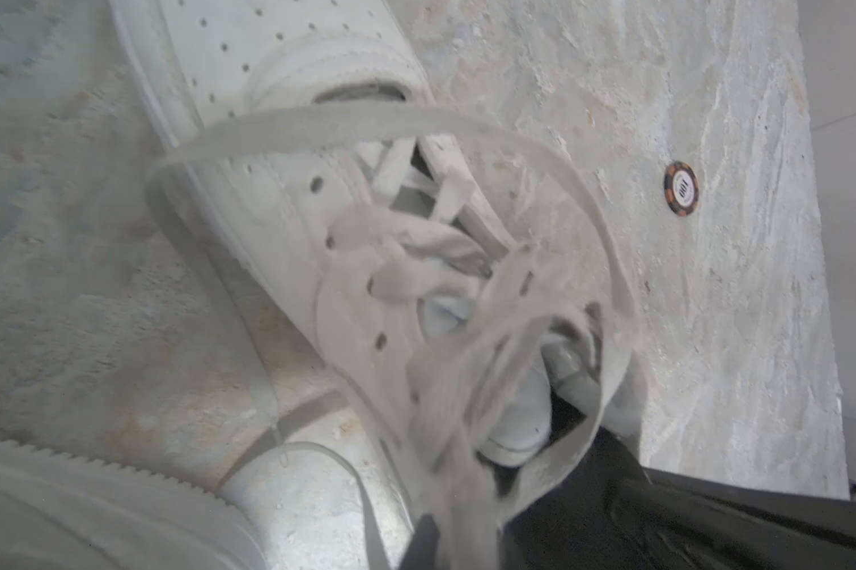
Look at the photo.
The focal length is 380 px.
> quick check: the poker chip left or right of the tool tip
Right
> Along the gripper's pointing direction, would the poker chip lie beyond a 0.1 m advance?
Yep
